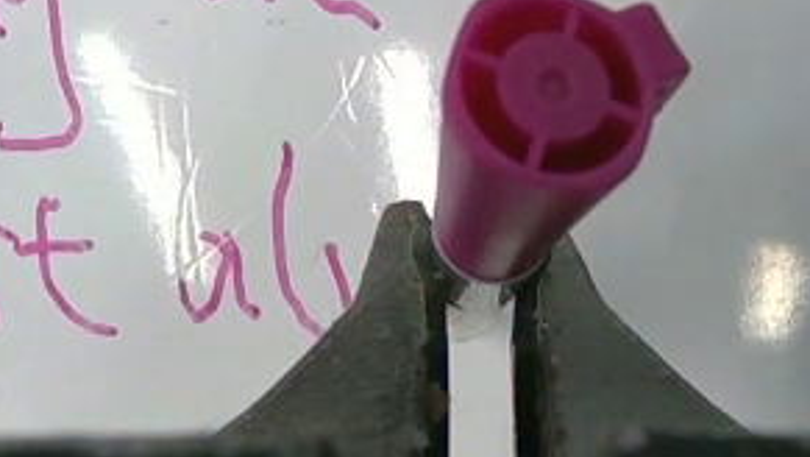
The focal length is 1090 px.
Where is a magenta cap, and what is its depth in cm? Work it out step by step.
Pixel: (558, 84)
Opposite edges: (446, 80), (624, 178)
Size in pixels = sqrt((624 - 446)**2 + (178 - 80)**2) = 203 px
Real size ~ 1.3 cm
Distance from the camera = focal length * real size / size in pixels = 1090 * 1.3 / 203 = 7.0 cm
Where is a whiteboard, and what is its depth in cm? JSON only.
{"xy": [26, 112], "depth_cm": 24.3}
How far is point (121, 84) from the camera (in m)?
0.23
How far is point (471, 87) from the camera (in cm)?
6.8
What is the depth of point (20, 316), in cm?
25.6
